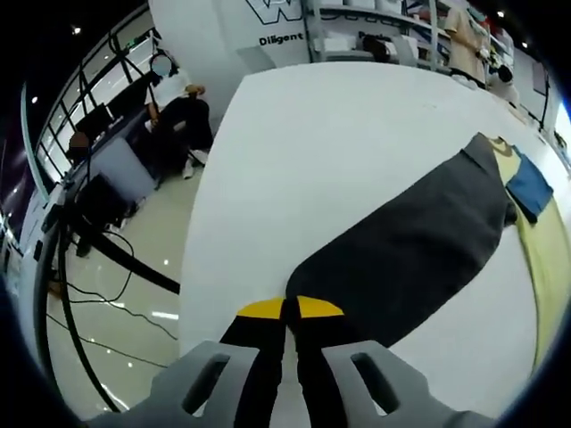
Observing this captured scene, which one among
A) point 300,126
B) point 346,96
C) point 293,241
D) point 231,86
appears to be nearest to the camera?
point 293,241

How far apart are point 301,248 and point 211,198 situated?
0.128 metres

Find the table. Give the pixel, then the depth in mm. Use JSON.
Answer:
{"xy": [294, 152], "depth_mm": 238}

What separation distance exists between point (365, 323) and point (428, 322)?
56 mm

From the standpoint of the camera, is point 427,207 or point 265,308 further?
point 427,207

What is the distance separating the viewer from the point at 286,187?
202 millimetres

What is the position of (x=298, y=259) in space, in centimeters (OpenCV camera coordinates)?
(0.7, 3.6, 15.2)

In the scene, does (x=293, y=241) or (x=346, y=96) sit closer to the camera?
(x=293, y=241)

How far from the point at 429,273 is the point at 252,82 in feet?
2.359

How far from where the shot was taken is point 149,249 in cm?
113.4

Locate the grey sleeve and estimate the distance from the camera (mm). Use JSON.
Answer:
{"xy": [401, 259], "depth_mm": 127}

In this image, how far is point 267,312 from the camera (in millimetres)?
90

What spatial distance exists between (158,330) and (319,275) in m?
1.234

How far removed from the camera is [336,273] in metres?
0.132

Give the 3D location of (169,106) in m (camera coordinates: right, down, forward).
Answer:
(-1.042, -0.927, 1.188)

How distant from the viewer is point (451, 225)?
0.128m

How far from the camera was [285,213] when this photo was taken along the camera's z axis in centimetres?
18.2

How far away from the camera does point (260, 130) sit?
293 millimetres

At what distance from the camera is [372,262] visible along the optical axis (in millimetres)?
132
